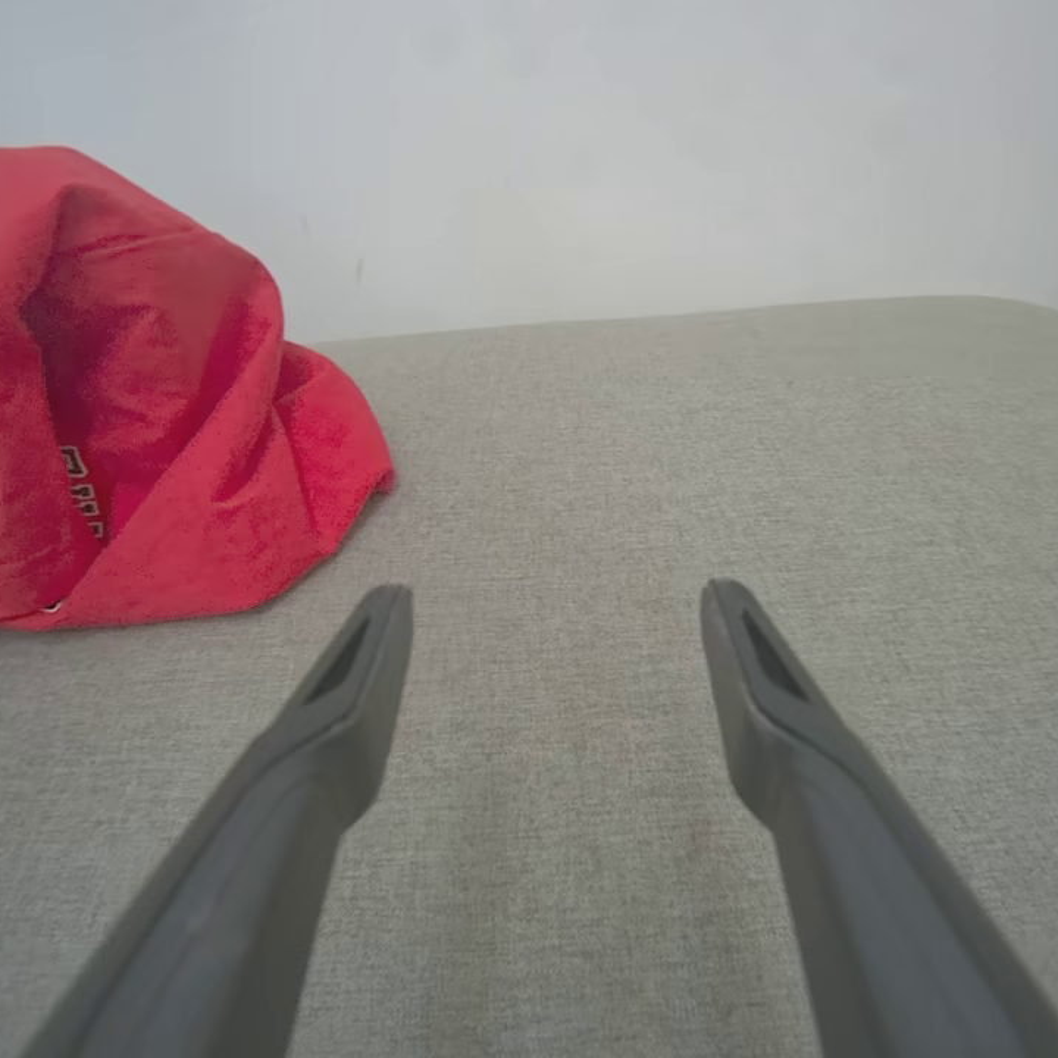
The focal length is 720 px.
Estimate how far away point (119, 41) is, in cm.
46.5
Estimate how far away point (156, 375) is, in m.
0.221
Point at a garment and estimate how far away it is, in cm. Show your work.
Pixel: (103, 465)
Edges: (53, 626), (178, 214)
Size in the image = √((178 - 53)² + (626 - 214)²) = 431 px
Real size ≈ 13.3 cm
Depth = focal length · real size / size in the image = 720 · 13.3 / 431 = 22.2 cm
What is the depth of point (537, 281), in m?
0.570
